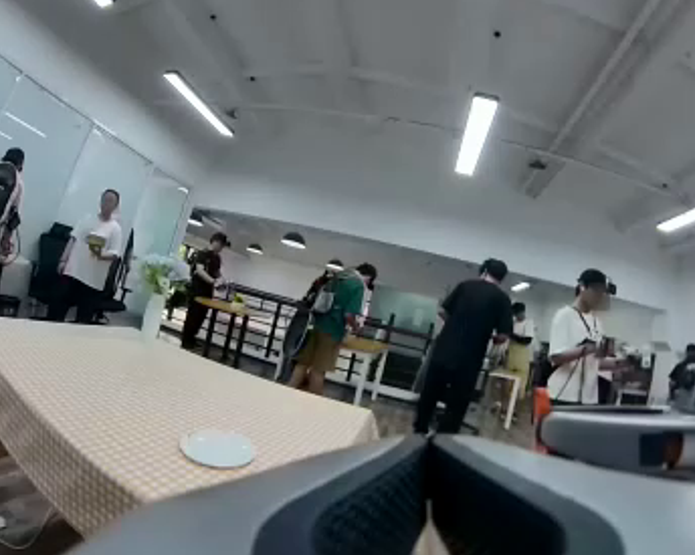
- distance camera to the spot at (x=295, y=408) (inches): 37.6
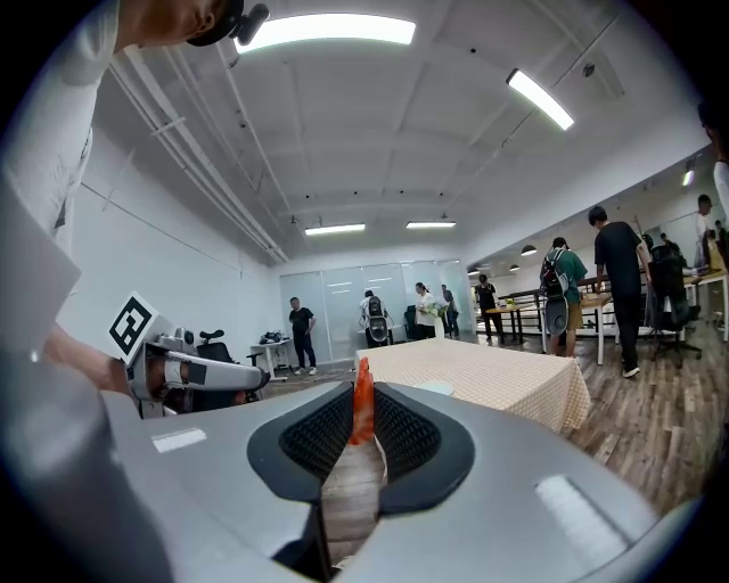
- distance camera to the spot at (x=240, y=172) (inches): 85.5
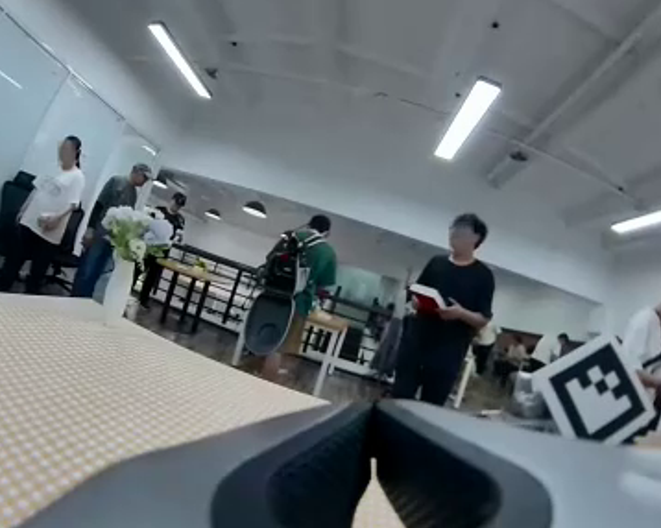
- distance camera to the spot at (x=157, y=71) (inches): 128.5
